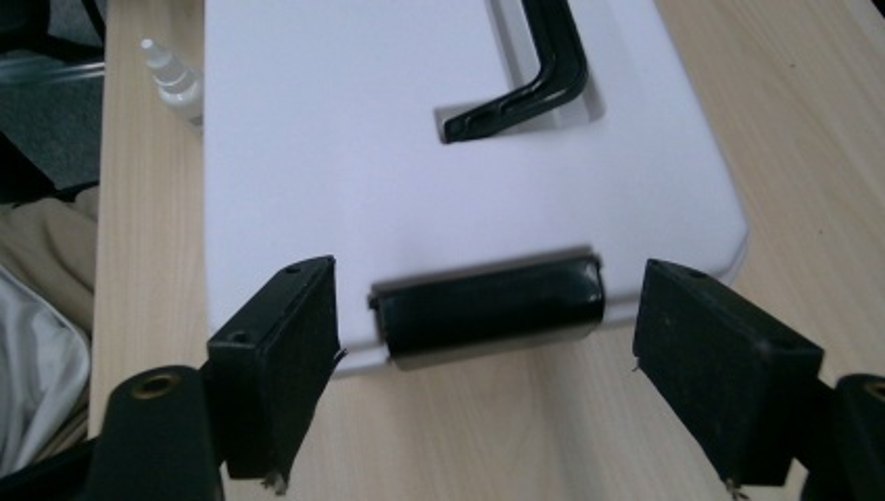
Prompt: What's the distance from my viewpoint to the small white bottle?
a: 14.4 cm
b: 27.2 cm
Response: b

